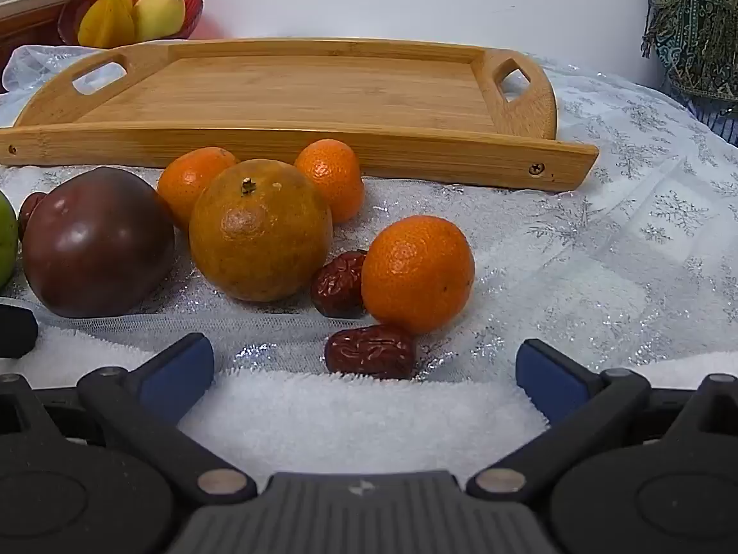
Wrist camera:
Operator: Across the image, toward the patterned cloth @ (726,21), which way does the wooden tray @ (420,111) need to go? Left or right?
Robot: right
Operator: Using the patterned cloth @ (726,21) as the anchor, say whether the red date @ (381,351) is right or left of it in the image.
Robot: left
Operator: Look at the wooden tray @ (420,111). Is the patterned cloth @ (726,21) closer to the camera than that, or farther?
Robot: farther
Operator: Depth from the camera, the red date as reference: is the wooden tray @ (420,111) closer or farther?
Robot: farther
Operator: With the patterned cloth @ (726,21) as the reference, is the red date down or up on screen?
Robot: down
